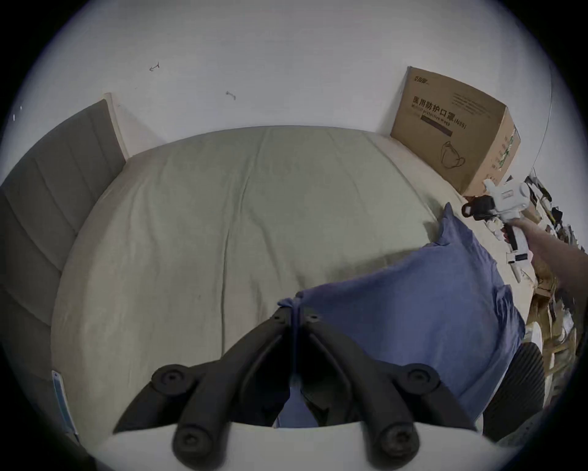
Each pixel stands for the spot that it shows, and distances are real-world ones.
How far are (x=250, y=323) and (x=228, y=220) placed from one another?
18.9 centimetres

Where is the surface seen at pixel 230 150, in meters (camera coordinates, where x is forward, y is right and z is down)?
(0.516, -0.214, -0.290)

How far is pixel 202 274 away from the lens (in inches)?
9.35

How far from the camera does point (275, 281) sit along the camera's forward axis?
0.242 meters

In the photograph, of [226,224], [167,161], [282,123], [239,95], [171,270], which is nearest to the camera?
[171,270]

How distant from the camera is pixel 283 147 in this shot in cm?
53.4

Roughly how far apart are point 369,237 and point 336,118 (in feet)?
2.531

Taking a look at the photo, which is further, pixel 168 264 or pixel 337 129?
pixel 337 129

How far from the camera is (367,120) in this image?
0.793 metres

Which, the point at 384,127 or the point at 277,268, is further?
the point at 384,127

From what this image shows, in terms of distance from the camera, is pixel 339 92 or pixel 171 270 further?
pixel 339 92

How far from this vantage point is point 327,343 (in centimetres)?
6.9

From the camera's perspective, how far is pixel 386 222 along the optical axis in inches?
13.31

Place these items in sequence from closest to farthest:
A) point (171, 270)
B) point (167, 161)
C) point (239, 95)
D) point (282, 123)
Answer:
point (171, 270) → point (167, 161) → point (239, 95) → point (282, 123)

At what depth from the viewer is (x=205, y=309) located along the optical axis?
0.206 metres

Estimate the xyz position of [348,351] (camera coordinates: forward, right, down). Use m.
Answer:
(0.061, 0.023, 0.049)

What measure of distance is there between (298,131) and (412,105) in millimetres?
696

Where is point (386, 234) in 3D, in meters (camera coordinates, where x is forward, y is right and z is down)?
(0.315, 0.182, -0.004)

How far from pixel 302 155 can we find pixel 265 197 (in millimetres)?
236

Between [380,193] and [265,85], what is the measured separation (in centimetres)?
66.9

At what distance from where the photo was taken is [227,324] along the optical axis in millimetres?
196

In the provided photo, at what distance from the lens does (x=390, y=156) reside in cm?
60.3

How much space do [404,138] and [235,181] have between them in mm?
983
